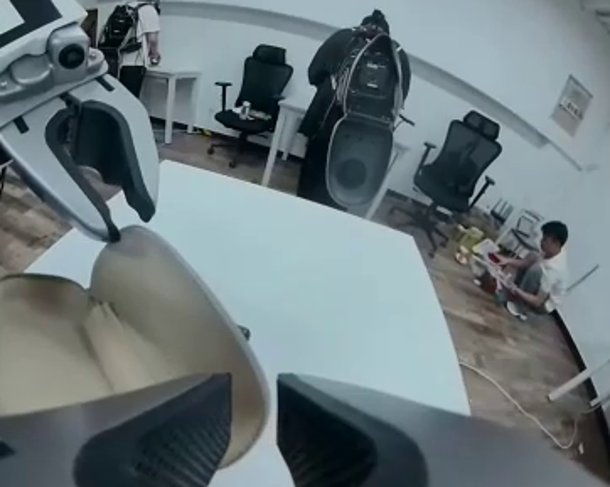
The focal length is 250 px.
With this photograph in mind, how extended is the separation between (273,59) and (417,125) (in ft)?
5.365

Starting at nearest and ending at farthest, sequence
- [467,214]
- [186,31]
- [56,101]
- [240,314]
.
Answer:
[56,101], [240,314], [186,31], [467,214]

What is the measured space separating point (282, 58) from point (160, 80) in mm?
1417

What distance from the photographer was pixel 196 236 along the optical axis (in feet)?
1.255

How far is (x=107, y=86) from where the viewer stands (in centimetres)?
12.6

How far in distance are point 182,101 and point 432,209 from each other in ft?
9.826

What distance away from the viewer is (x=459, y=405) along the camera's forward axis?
304 mm

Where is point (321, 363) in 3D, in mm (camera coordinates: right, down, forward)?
(23, 144, 296)

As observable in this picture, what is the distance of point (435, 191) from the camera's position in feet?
7.396

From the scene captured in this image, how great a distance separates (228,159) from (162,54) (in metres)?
1.581

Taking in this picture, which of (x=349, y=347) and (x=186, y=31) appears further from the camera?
(x=186, y=31)

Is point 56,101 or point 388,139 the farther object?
point 388,139

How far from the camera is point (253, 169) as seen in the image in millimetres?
2509

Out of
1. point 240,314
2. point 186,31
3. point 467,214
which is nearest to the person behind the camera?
point 240,314

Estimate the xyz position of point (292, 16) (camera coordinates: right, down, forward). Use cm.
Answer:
(-1.8, -221.9, 203.6)

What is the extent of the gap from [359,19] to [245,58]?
4.014 feet

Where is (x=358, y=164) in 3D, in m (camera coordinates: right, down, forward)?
(0.272, -0.394, 1.272)

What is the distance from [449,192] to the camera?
7.638ft

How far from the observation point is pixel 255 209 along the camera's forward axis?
1.610 feet

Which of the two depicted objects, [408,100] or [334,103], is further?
[408,100]

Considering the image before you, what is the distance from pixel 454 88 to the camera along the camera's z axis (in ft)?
7.575

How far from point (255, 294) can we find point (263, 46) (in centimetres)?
281.3

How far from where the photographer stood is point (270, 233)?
45.0 cm
